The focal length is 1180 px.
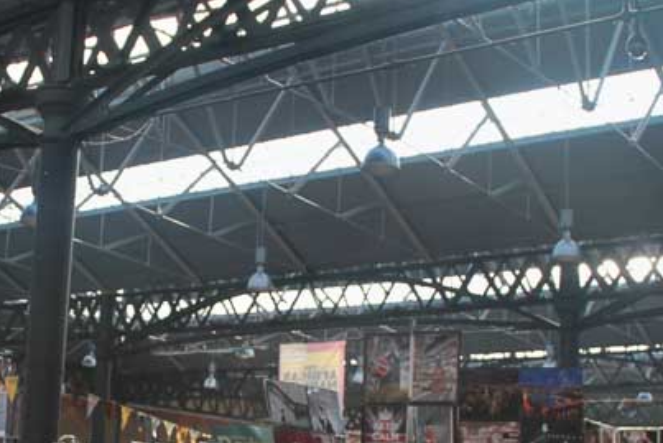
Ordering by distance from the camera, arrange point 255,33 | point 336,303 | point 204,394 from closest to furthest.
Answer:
point 255,33, point 336,303, point 204,394

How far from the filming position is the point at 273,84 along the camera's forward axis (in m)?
17.1

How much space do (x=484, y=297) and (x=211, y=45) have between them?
12.5m

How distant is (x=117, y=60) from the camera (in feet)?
43.2

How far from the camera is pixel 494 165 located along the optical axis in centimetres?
2109

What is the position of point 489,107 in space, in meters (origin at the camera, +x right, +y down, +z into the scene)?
(2.50, -1.80, 19.38)

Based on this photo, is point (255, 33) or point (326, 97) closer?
point (255, 33)

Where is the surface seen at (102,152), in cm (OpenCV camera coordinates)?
(-440, -133, 2262)

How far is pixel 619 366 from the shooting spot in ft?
131

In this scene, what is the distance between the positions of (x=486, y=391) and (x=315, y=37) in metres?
3.93

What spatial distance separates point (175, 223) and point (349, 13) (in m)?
12.3

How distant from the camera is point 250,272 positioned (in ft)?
85.9

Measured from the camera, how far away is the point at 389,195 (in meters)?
22.3

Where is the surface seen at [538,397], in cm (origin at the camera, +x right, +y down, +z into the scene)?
(204, 174, 1179)

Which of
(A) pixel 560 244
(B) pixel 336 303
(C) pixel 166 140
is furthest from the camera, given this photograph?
(B) pixel 336 303

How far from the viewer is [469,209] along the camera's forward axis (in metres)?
22.3

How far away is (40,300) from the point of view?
42.4 feet

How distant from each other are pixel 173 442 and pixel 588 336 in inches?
688

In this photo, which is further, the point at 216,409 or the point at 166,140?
the point at 216,409

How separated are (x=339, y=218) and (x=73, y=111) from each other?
10.1 meters

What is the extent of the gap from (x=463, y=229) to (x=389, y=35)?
38.2ft

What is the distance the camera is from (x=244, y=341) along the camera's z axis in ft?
118
